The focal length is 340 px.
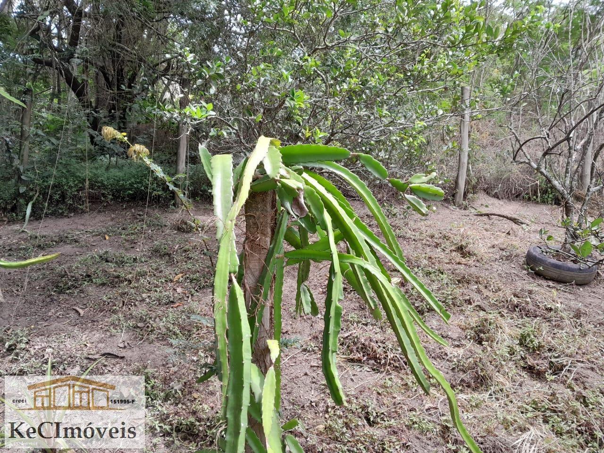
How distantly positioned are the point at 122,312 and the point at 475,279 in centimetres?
324

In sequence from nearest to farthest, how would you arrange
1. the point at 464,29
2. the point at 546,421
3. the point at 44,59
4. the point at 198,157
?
the point at 546,421 < the point at 464,29 < the point at 44,59 < the point at 198,157

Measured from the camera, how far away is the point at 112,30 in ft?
12.9

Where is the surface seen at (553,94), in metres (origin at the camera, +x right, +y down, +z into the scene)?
(4.81, -2.53, 6.53)

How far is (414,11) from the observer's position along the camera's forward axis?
105 inches

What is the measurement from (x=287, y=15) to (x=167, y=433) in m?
2.73

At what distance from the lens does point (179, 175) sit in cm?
245

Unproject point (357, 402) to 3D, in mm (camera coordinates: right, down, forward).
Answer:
(316, 1003, 1947)

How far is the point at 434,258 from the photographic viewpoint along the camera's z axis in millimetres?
3855

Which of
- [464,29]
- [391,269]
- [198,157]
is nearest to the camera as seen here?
[464,29]

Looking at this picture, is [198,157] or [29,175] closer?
[29,175]

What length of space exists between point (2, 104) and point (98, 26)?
1.64m

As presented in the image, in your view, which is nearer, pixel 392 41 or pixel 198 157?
pixel 392 41

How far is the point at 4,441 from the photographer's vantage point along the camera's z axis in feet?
5.21

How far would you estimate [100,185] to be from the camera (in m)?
5.36

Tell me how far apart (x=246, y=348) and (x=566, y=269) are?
387 cm

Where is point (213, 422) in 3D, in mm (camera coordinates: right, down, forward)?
(-448, 992, 1727)

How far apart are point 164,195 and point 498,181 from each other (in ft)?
22.0

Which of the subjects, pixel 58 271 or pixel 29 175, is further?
pixel 29 175

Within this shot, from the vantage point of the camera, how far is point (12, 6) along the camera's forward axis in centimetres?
345

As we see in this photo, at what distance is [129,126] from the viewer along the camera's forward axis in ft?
19.7

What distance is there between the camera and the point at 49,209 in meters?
5.01

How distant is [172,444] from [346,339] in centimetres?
130
